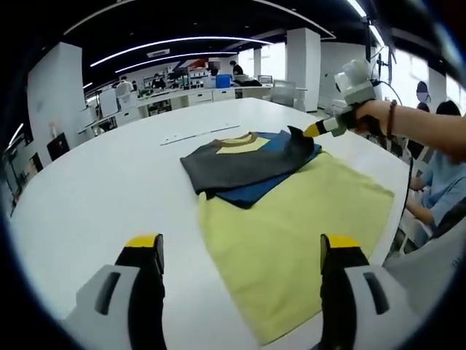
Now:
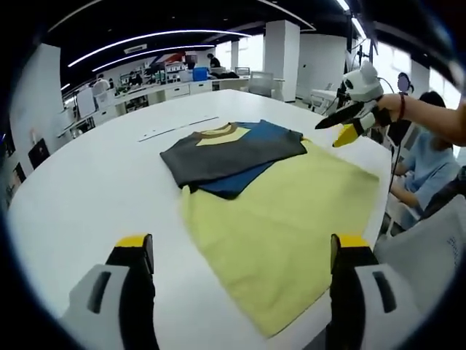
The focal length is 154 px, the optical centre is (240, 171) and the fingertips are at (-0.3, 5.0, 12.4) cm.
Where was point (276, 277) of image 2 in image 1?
[281, 286]
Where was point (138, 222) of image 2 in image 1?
[153, 224]
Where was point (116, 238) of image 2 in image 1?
[127, 239]
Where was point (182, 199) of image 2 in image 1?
[198, 205]
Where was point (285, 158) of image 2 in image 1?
[302, 170]
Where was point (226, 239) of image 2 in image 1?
[238, 247]
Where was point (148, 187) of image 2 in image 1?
[167, 191]
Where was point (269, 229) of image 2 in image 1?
[280, 239]
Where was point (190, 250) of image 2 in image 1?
[202, 255]
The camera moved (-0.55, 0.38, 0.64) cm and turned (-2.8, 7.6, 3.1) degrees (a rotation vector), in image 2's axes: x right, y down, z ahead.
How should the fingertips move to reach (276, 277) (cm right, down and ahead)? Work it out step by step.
Match in image 1: (281, 286)
Lens distortion: too large to triangulate
Depth by eye ≈ 13.5 cm
Right of the camera ≈ 4.0 cm
Down from the camera ≈ 11.6 cm
From the fingertips = (right, down, depth) - fingertips = (4.0, 11.6, 13.5) - (-0.3, 5.0, 12.4) = (4.3, 6.6, 1.1) cm
If I closed now, would that point be between the fingertips? no
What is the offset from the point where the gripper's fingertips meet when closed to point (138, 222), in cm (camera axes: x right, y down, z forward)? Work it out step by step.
Match in image 1: (153, 224)
Lens distortion: too large to triangulate
Depth by eye ≈ 18.3 cm
Right of the camera ≈ -15.1 cm
Down from the camera ≈ 7.7 cm
From the fingertips = (right, down, depth) - fingertips = (-15.1, 7.7, 18.3) - (-0.3, 5.0, 12.4) = (-14.8, 2.7, 5.9) cm
If I closed now, would that point be between the fingertips? no
